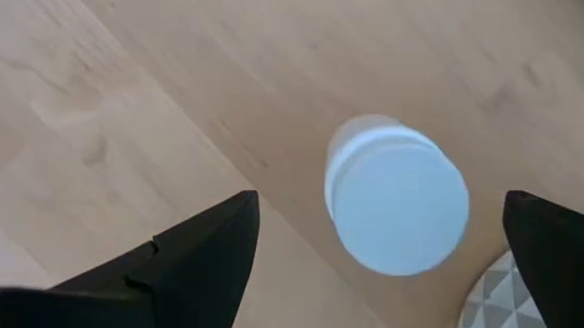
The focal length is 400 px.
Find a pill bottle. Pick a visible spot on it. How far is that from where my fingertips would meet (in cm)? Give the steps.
Where the fingertips would meet: at (380, 205), depth ≈ 10.9 cm
Pill bottle: at (395, 196), depth ≈ 9.9 cm
Forward = object depth − fingertip depth = 9.9 − 10.9 = -1.0 cm
Right of the fingertips ≈ 0.3 cm
Down from the fingertips ≈ -0.4 cm
Total distance = √(forward² + right² + down²) = √((-1.0)² + 0.3² + (-0.4)²) = 1.1 cm
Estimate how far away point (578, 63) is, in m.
0.17
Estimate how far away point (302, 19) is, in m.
0.16
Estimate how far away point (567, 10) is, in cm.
16.4
